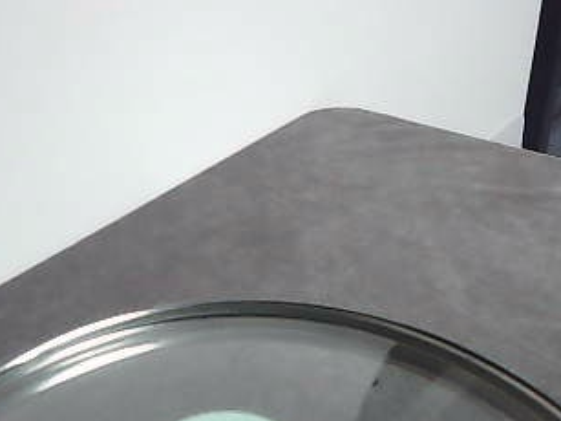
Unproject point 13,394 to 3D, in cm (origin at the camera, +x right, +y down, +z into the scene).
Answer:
(-5.5, 3.8, 16.5)

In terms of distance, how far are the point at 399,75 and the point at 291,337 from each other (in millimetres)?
921

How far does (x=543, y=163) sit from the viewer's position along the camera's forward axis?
2.687 feet

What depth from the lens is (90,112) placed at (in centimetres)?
66.9

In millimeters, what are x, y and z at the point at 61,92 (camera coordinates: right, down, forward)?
(-168, -90, 639)

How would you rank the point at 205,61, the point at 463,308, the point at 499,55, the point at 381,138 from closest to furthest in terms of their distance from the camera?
1. the point at 463,308
2. the point at 205,61
3. the point at 381,138
4. the point at 499,55

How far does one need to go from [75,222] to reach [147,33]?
16.7 cm

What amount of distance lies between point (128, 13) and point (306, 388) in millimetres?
554

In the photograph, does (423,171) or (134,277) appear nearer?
(134,277)

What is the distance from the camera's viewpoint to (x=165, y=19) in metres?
0.710

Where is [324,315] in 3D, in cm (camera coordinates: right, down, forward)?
(1.0, 2.3, 18.4)

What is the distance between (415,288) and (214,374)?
0.473 m

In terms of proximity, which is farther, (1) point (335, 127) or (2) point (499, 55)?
(2) point (499, 55)

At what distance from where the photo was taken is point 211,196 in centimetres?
76.0

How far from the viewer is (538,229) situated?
0.710 metres

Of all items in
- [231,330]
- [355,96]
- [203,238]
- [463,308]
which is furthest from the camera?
[355,96]

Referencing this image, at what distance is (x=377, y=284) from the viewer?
63.8 centimetres

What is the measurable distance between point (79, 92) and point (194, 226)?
0.486 ft

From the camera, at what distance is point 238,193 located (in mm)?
767

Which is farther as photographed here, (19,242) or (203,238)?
(203,238)

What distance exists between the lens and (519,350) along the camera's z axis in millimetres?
569

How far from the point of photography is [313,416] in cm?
16.7

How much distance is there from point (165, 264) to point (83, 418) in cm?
49.9
